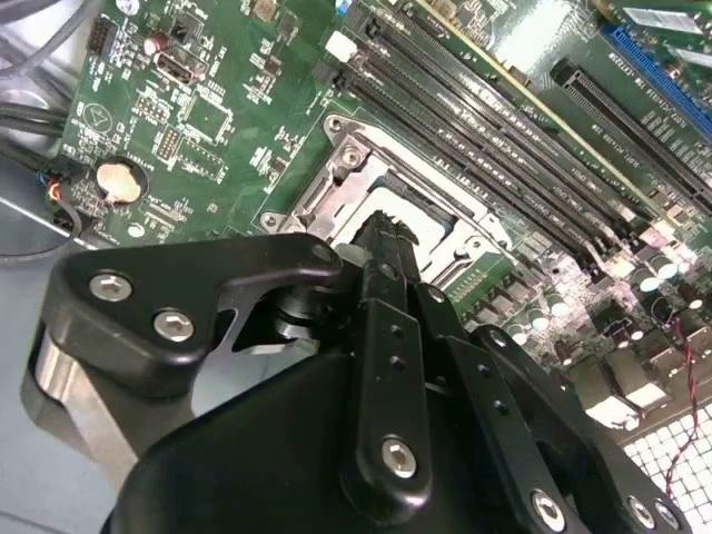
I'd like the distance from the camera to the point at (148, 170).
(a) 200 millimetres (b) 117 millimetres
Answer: (a) 200 millimetres
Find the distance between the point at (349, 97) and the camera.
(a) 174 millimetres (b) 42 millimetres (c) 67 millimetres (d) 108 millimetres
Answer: (a) 174 millimetres
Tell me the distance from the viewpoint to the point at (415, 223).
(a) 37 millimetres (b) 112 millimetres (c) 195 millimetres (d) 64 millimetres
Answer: (c) 195 millimetres
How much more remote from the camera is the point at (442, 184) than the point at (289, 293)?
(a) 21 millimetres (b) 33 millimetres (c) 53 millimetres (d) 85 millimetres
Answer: (d) 85 millimetres
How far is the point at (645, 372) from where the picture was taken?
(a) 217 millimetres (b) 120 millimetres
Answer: (a) 217 millimetres
